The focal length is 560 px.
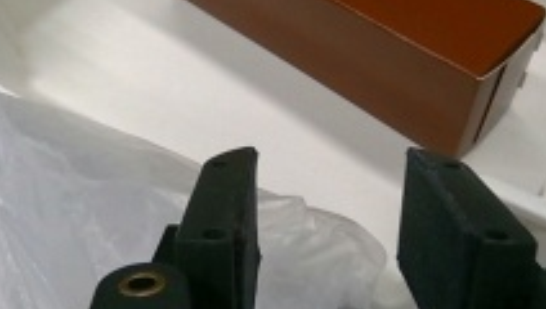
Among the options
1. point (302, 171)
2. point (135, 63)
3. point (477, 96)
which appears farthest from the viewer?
point (135, 63)

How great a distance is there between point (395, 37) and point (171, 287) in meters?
0.164

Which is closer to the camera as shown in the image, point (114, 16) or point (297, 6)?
point (297, 6)

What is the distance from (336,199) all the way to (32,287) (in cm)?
12.3

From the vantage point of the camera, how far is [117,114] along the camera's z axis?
269mm

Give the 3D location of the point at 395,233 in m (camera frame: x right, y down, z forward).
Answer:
(0.049, 0.031, 0.221)

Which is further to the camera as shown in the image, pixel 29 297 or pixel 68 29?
pixel 68 29

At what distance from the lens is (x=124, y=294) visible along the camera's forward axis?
0.069 m

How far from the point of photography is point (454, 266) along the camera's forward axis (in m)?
0.079

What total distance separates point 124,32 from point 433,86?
0.173 m

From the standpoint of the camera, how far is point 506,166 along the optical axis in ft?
0.772

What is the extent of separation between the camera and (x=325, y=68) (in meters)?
0.257

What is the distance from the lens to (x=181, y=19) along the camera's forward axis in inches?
12.13

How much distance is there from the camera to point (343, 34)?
0.233m

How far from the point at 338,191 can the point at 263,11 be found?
0.307ft

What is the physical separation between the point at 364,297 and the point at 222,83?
139mm

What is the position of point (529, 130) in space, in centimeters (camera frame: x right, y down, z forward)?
(11.3, -1.1, 24.6)

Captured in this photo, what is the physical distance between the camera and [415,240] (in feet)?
0.314

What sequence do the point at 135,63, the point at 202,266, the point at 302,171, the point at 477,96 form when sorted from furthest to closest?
the point at 135,63
the point at 302,171
the point at 477,96
the point at 202,266

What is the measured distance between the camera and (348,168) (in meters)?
0.241

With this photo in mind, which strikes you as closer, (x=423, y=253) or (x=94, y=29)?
(x=423, y=253)

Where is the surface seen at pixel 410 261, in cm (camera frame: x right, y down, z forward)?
(2.5, 1.9, 10.0)

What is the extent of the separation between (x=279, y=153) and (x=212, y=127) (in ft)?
0.116
